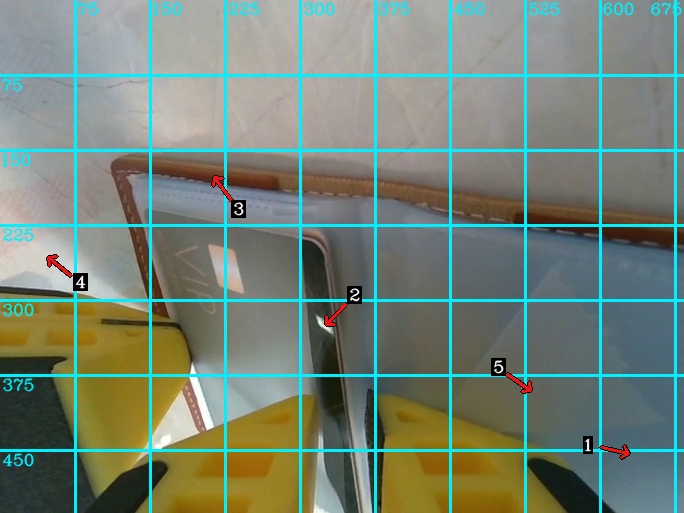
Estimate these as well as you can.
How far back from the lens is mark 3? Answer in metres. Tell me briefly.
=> Depth: 0.09m.
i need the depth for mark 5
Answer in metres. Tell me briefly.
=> It's about 0.07m away.
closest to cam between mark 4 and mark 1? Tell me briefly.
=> Mark 1, I think.
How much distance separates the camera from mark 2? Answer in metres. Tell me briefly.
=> Maybe 0.09m.
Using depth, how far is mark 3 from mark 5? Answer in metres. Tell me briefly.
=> Around 0.08m, point to point.
